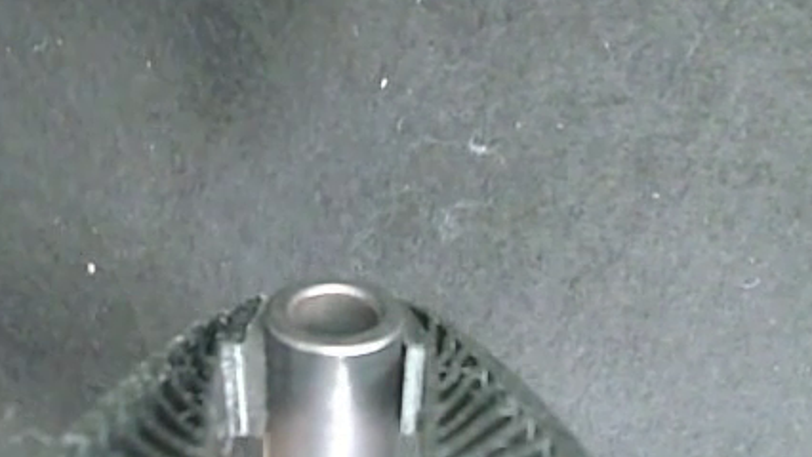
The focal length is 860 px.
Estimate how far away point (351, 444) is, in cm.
12.3
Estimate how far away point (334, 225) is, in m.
0.177
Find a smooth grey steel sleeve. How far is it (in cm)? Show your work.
Location: (313, 345)
Endpoints: (267, 418), (399, 418)
Apparent span = 399 - 267 = 132 px
Actual span ~ 1.9 cm
Distance from the camera = focal length * actual span / apparent span = 860 * 1.9 / 132 = 12.4 cm
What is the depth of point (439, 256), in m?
0.180
